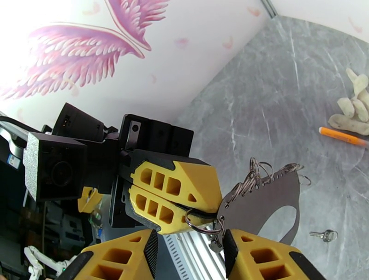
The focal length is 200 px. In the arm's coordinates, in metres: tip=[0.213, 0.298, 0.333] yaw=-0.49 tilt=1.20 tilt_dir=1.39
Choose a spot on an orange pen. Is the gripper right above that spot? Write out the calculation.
Orange pen: pixel (343, 136)
Spot straight below the gripper: (292, 241)
Error right in the image: about 0.163 m
Error up in the image: about 0.168 m
Image right, in the arm's axes = (cos(yaw), sin(yaw)) = (cos(-0.49), sin(-0.49)) = (0.882, -0.471)
Image up, in the arm's axes = (-sin(yaw), cos(yaw)) = (0.471, 0.882)
Move = error right * image right + error up * image up = 0.163 * (0.882, -0.471) + 0.168 * (0.471, 0.882) = (0.223, 0.071) m
Goal = tip + move = (0.213, 0.298) + (0.223, 0.071) = (0.436, 0.369) m
Distance to move = sqrt(0.223^2 + 0.071^2) = 0.234 m
Lined up (within 0.02 m)? 0.234 >= 0.02, so no
